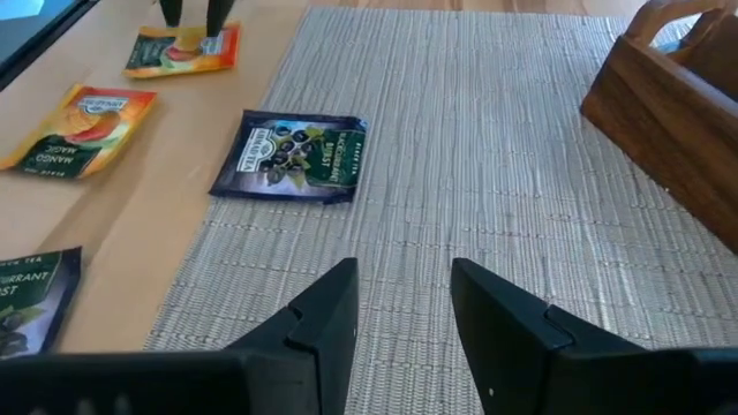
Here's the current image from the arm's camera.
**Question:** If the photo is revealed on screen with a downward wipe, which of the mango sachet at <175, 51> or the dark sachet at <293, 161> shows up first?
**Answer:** the mango sachet

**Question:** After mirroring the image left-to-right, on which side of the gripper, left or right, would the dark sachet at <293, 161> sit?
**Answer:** right

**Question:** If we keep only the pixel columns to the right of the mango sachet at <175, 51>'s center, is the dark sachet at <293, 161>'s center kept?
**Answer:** yes

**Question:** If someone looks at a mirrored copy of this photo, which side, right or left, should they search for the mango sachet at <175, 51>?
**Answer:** right

